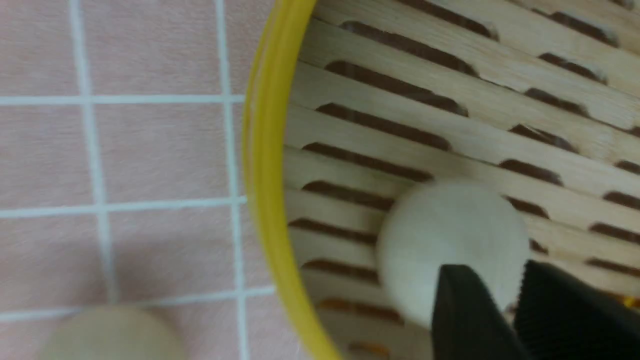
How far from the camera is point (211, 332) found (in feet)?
0.578

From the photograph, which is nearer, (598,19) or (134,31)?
(134,31)

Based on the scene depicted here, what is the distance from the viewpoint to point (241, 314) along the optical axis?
17.7 centimetres

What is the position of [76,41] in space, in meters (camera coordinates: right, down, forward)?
(-0.079, -0.046, 0.145)

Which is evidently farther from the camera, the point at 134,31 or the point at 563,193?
the point at 563,193

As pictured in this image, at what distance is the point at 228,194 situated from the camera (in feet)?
0.545

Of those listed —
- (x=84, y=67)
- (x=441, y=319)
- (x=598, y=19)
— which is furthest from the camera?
(x=598, y=19)

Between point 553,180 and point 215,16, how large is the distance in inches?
5.86

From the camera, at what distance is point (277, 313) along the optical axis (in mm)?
180

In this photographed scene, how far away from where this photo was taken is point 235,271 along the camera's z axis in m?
0.173

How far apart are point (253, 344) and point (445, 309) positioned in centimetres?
10.2

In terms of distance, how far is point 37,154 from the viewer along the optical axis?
0.495 feet

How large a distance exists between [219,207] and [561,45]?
14.8 cm

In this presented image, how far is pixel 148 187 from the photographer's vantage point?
16.0 centimetres

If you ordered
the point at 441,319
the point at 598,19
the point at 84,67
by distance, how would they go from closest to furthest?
the point at 441,319 → the point at 84,67 → the point at 598,19

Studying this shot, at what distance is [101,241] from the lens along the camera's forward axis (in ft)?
0.528

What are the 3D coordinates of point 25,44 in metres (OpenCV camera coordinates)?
(-0.094, -0.045, 0.143)

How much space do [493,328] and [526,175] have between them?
114mm

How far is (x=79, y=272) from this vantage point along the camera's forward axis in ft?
0.532

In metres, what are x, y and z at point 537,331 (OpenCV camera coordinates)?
(0.051, 0.034, 0.107)

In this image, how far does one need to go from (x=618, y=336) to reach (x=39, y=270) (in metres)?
0.172

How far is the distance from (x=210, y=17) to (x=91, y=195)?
0.074 m

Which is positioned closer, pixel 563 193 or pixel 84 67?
pixel 84 67
